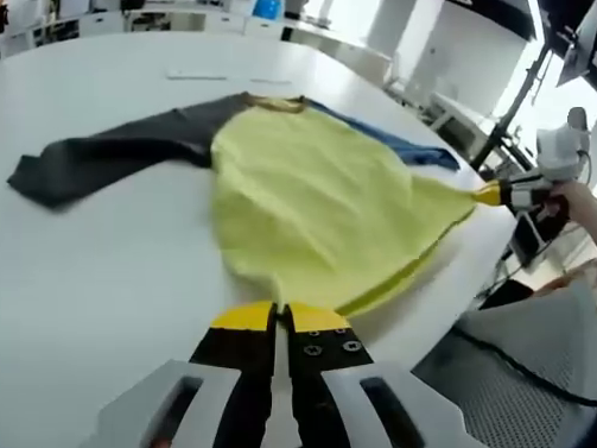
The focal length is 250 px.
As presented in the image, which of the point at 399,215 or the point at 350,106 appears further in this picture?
the point at 350,106

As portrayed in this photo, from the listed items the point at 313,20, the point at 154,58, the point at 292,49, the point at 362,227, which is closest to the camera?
the point at 362,227

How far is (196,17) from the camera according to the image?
1.71 meters

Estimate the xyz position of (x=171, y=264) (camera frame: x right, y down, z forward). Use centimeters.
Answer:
(-9.8, 3.4, 17.8)

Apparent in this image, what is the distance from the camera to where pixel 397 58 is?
272.3 cm

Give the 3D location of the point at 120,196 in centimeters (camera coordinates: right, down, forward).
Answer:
(-16.9, -2.2, 19.6)

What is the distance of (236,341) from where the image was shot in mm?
82

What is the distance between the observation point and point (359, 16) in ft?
12.61

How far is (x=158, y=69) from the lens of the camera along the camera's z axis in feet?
1.31

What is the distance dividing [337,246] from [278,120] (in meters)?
0.23

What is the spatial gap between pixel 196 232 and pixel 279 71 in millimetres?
550

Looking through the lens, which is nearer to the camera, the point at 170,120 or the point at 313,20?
the point at 170,120

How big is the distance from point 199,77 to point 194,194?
335 millimetres

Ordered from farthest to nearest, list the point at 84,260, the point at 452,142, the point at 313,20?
the point at 313,20, the point at 452,142, the point at 84,260

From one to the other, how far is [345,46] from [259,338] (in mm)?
3204

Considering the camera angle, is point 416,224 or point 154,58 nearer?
point 416,224

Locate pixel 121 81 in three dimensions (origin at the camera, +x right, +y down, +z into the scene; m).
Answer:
(-0.333, -0.262, 0.331)

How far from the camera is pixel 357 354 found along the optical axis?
0.08 m

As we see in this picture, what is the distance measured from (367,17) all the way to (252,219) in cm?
565.5

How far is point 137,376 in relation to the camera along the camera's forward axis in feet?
0.38

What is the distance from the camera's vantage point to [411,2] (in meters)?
2.56

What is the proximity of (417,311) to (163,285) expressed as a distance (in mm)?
231

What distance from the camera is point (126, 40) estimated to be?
0.51 meters
